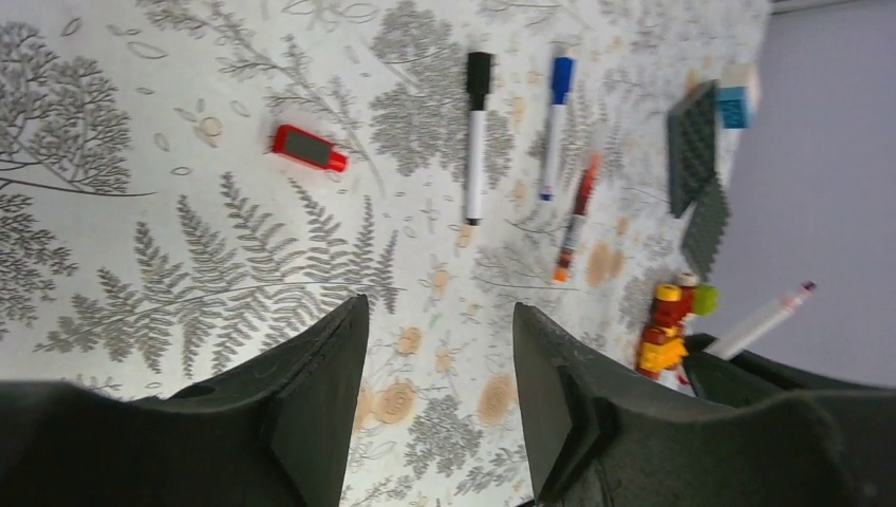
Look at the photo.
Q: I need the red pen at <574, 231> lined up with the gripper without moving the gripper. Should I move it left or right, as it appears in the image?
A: Left.
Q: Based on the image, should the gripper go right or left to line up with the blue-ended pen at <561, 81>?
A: Right.
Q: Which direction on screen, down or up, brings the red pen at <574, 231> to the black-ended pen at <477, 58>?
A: Up.
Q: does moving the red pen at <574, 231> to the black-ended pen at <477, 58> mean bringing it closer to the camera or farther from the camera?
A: Closer.
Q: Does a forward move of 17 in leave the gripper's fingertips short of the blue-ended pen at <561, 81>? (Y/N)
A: N.
